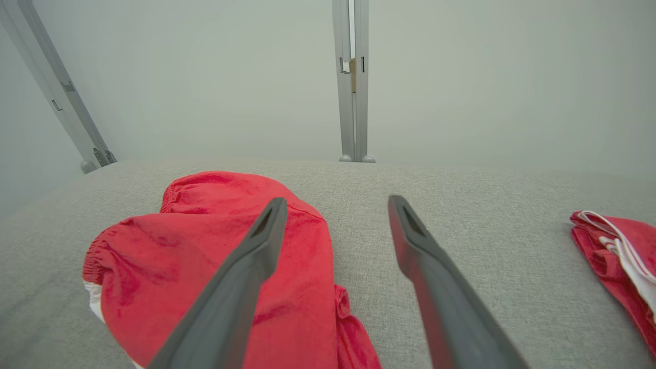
When the surface at [75, 82] and the surface at [404, 38] are compared by distance to the camera, the closer is the surface at [404, 38].
For the surface at [563, 305] versus the surface at [362, 157], closer to the camera is the surface at [563, 305].
In the real scene, the surface at [75, 82] and the surface at [404, 38] are separated by 1124mm, point to point.
